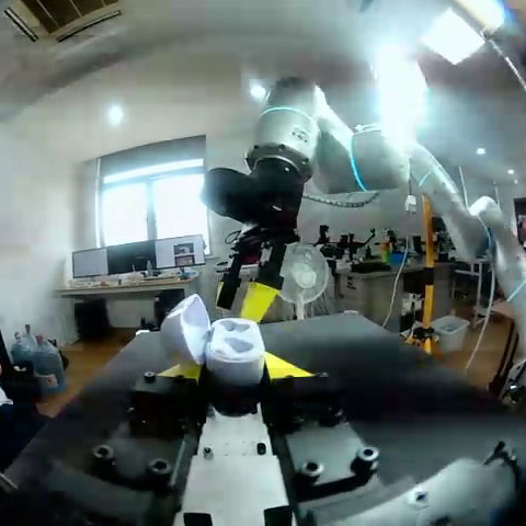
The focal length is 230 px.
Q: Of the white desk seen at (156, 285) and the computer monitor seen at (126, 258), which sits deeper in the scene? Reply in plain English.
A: It's the computer monitor.
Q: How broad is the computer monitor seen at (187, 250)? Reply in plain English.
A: roughly 13.5 inches
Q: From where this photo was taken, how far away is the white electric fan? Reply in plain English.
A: It's about 42.6 inches away.
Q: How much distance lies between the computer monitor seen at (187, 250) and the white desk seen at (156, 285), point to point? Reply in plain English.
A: They're about 23.6 inches apart.
